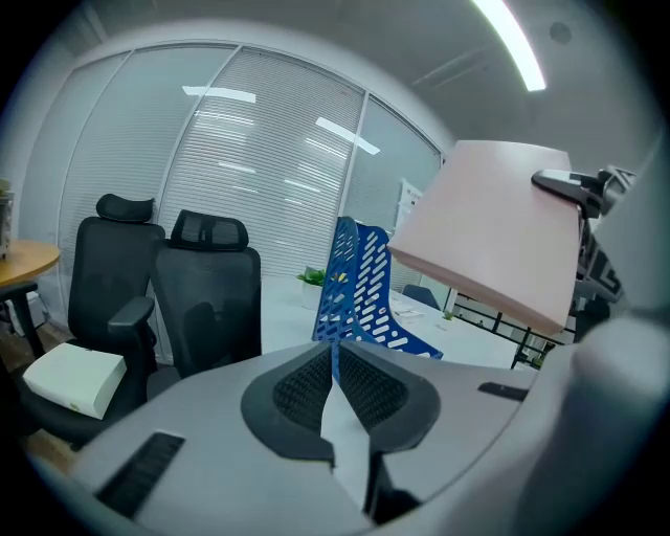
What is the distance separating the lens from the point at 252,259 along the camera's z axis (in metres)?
0.747

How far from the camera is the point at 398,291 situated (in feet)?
4.551

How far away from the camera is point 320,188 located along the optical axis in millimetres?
932

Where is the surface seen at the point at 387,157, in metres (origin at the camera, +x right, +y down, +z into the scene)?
(0.445, -0.895, 1.117)

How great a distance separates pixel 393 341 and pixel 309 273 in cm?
35.6

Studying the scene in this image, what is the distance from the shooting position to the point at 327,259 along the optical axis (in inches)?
40.51

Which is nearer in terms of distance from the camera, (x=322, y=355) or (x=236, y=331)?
(x=322, y=355)

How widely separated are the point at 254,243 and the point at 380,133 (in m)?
1.293

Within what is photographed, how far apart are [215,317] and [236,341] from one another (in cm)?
14.3

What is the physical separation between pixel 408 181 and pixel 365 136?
0.553 m

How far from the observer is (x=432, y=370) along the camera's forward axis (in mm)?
60

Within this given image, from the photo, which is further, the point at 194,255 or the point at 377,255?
the point at 194,255

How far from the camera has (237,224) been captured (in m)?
0.687

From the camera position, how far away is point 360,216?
3.624 feet

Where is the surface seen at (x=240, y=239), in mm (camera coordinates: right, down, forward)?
(-449, -128, 689)

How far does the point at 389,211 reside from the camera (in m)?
1.216

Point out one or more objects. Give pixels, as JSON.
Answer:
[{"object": "file holder", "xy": [361, 289]}, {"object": "folder", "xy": [492, 236]}]

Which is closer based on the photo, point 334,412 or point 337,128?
point 334,412
